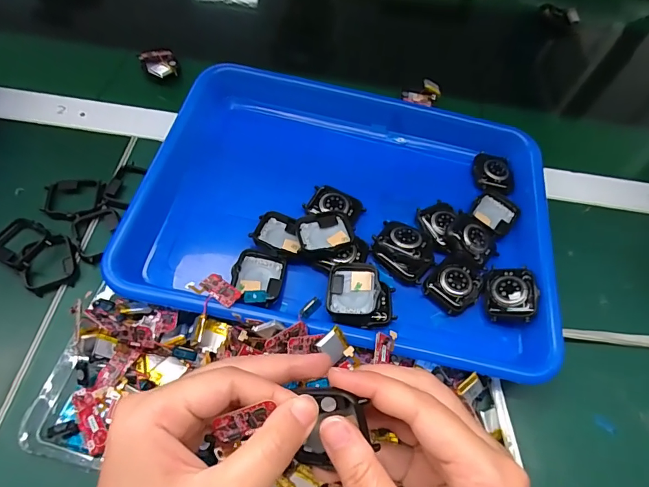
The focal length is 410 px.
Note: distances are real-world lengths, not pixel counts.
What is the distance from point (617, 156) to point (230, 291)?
1.186m

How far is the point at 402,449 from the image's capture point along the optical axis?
20.5 centimetres

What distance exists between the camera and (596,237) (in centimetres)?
40.8

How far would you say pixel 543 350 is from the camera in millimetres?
286

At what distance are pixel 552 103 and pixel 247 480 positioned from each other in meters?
1.949

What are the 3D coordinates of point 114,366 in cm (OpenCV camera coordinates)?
(-13.4, 7.8, 26.3)

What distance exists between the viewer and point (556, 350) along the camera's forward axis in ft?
0.937

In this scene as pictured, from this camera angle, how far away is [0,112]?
39.5 centimetres

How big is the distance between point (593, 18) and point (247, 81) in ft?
2.468

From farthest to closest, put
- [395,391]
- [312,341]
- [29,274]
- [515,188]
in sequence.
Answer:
[515,188], [29,274], [312,341], [395,391]

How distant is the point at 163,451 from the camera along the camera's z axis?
0.515 ft

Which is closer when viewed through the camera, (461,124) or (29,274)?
(29,274)

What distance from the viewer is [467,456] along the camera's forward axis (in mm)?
164

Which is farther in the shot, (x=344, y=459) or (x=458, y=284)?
(x=458, y=284)

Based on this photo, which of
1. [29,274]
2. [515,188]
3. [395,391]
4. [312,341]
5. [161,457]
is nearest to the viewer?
[161,457]

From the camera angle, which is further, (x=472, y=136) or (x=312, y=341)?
(x=472, y=136)

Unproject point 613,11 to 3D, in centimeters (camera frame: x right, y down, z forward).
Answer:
(51.9, -41.6, 74.3)

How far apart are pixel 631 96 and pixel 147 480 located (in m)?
2.101

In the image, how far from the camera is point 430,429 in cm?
16.9

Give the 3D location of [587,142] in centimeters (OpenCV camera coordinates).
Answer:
(78.3, -30.2, 123.2)

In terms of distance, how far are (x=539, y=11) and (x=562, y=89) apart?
1.294 m

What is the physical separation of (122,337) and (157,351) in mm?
25

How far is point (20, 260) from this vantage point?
31.1cm
